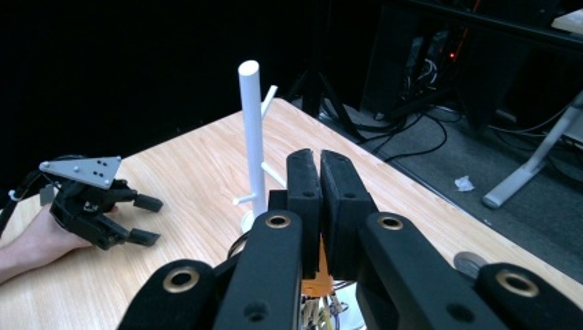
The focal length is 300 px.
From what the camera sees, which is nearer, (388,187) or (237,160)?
(388,187)

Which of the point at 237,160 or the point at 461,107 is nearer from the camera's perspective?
the point at 237,160

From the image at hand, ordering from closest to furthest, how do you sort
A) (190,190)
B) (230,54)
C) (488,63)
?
(190,190) → (230,54) → (488,63)

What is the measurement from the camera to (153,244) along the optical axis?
43.0 centimetres

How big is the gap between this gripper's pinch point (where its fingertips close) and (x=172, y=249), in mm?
384

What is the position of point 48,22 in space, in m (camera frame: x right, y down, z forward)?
(-0.633, -0.372, 0.776)

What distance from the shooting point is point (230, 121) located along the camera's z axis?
0.672 metres

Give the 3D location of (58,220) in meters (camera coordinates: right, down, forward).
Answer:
(-0.280, 0.067, 0.357)

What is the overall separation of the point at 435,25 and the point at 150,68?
1.420m

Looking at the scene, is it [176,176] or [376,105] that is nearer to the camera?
[176,176]

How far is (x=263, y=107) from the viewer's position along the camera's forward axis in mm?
339

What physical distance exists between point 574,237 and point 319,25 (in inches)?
53.27

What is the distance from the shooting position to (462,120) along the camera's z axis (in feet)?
5.949

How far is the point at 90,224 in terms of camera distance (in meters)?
0.364

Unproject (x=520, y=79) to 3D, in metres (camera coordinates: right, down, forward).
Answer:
(1.323, -0.494, 1.708)

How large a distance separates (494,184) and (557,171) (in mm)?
376

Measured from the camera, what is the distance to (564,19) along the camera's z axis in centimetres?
106.8

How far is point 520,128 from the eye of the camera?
1.726 meters

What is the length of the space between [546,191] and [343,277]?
1.762m

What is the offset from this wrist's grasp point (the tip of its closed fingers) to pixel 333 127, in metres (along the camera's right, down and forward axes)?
(0.239, -0.225, 1.635)

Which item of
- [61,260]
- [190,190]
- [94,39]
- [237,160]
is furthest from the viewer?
[94,39]

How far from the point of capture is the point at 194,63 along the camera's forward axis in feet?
3.710

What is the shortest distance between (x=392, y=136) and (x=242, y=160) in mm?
1312

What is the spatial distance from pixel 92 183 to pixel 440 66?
1935 mm

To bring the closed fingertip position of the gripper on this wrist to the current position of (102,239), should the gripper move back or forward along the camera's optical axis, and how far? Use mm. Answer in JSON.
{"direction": "forward", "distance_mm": 263}

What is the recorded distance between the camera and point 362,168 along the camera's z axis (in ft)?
1.829

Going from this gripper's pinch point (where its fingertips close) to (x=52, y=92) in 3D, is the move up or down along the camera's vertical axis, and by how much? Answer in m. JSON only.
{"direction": "up", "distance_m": 0.214}
